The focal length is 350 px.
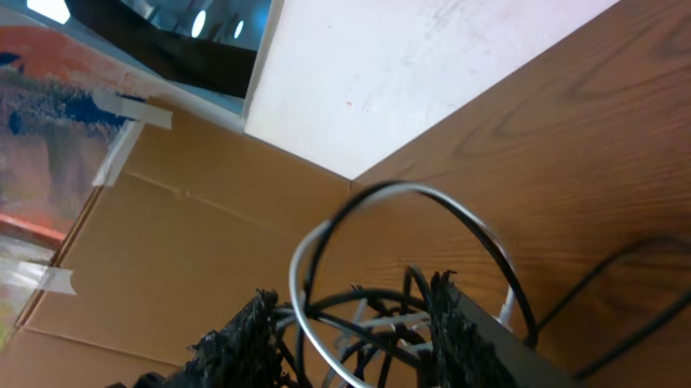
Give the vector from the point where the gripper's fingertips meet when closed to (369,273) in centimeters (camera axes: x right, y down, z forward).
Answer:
(5.6, 12.9, 61.3)

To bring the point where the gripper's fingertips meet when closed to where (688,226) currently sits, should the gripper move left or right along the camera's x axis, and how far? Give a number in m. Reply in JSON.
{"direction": "right", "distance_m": 0.252}

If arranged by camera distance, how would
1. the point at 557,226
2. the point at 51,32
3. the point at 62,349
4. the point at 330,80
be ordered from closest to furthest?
the point at 557,226 < the point at 330,80 < the point at 62,349 < the point at 51,32

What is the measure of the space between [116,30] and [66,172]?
13.99 inches

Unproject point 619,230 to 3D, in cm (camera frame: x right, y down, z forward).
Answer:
(23.6, 3.3, 29.5)

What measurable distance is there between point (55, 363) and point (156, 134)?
54.7 cm

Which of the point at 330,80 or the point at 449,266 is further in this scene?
the point at 330,80

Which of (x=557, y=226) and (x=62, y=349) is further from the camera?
(x=62, y=349)

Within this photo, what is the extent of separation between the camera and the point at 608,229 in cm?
30.4

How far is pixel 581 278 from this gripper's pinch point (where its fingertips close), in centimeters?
30.5

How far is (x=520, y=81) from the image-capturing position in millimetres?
503

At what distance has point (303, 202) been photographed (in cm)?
99.7

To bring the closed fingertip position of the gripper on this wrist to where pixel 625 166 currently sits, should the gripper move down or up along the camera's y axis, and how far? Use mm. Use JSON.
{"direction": "up", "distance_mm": 58}

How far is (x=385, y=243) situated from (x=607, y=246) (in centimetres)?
42.4

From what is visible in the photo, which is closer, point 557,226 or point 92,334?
point 557,226

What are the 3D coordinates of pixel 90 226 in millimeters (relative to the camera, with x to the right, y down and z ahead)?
(-578, 80, 795)

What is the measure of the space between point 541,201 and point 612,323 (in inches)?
5.78

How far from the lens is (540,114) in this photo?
439 millimetres

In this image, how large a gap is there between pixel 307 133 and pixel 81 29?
0.615 metres

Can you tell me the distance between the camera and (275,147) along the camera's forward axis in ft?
3.297

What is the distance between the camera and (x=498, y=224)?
1.413 ft

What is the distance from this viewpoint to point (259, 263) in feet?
2.995

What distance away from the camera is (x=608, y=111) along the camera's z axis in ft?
1.153

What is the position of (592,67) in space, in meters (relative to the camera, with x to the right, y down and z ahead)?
(0.283, -0.141, 0.392)

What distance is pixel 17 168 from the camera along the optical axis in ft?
2.535

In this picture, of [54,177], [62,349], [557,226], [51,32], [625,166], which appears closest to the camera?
[625,166]

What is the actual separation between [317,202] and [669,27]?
0.804 m
